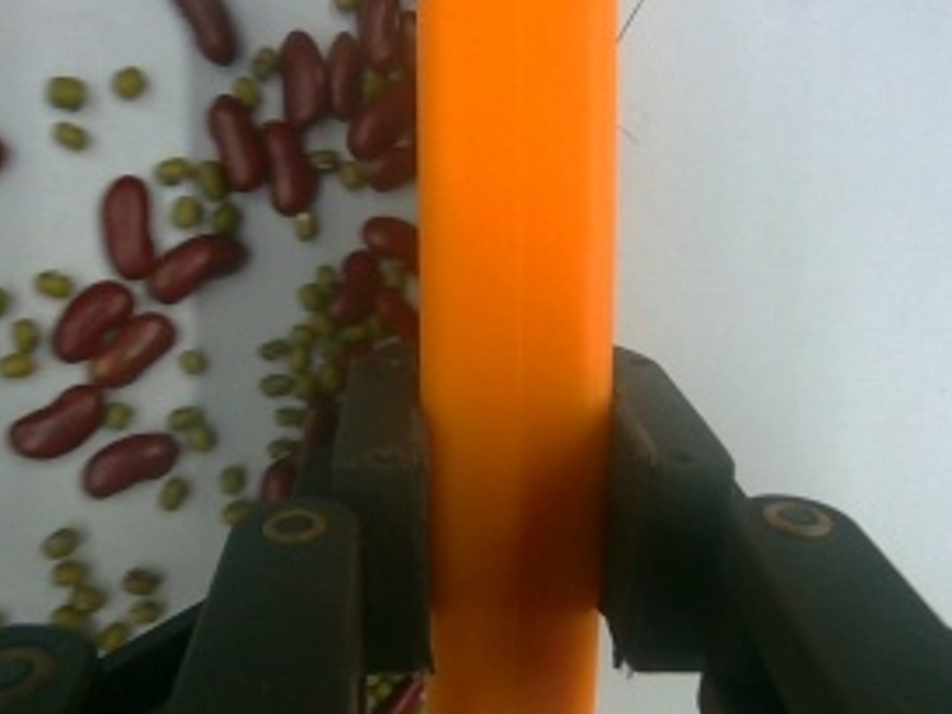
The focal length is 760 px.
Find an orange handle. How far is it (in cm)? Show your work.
Pixel: (512, 50)
Opposite edges: (425, 383), (610, 383)
Size in the image = 610 − 425 = 185 px
Actual size ≈ 1.8 cm
Distance = focal length × actual size / size in the image = 760 × 1.8 / 185 = 7.4 cm
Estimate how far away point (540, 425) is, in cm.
7.4
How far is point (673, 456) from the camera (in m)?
0.069
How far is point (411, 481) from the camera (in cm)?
6.6
